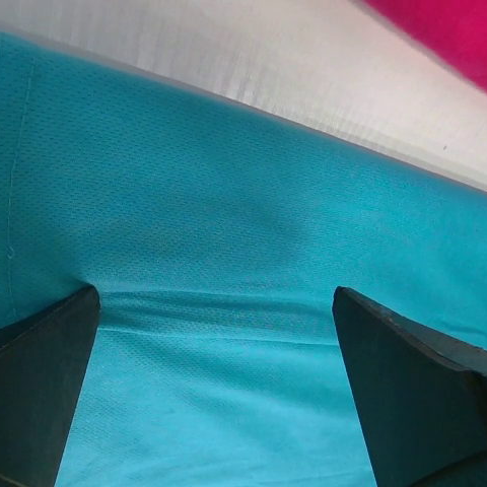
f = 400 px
> Estimate the straight-line distance from the gripper tips to the teal cloth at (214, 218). Give it in mm. Digits only.
29
